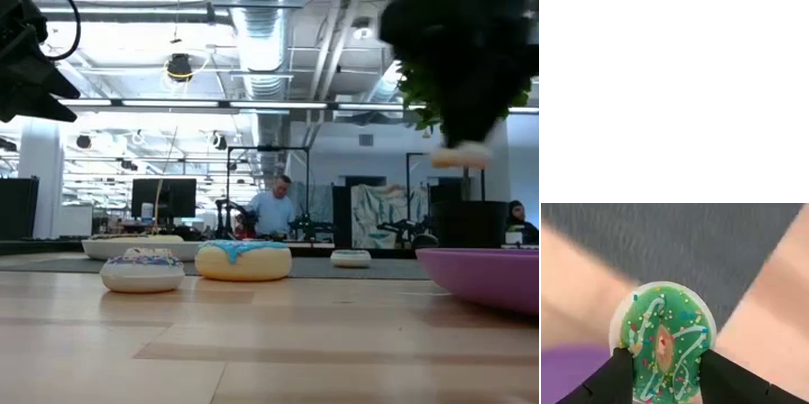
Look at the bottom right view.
- the small green-iced donut seen at column 661, row 345 grip opening: 0.035 metres
- the small green-iced donut seen at column 661, row 345 distance to camera: 0.103 metres
